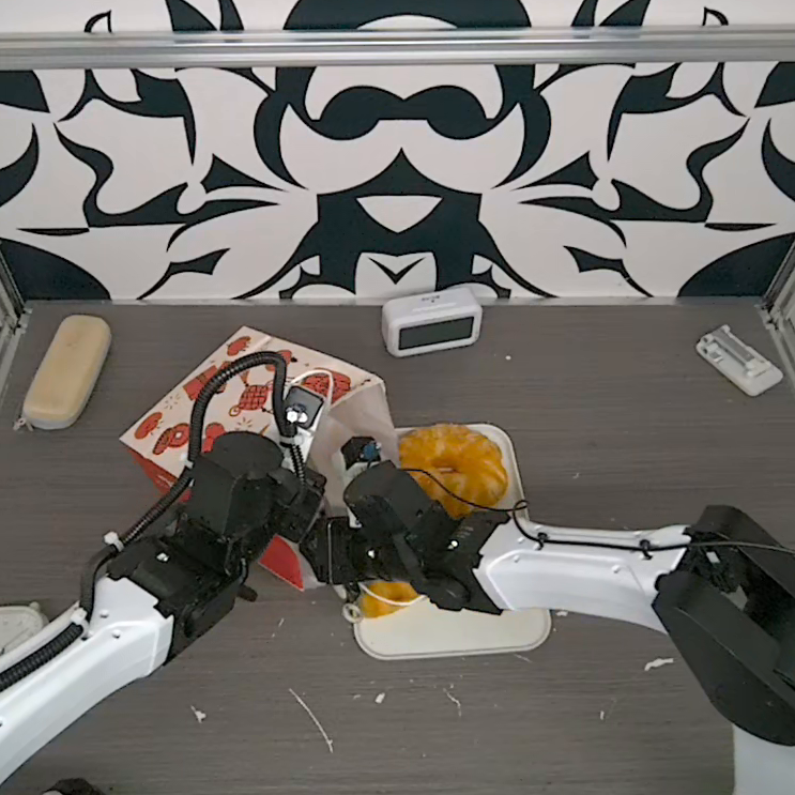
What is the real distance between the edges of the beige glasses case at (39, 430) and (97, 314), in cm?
19.0
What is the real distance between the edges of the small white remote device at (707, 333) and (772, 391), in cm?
11.9
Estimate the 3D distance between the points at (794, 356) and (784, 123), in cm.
36.7
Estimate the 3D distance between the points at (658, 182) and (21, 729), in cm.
101.9
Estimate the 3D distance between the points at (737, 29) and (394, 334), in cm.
55.8
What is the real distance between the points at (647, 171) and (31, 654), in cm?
96.7
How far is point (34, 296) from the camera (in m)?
1.267
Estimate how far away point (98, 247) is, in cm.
119.8
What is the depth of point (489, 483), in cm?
98.9
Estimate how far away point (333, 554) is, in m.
0.805
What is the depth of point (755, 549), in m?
0.522
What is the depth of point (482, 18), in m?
0.951
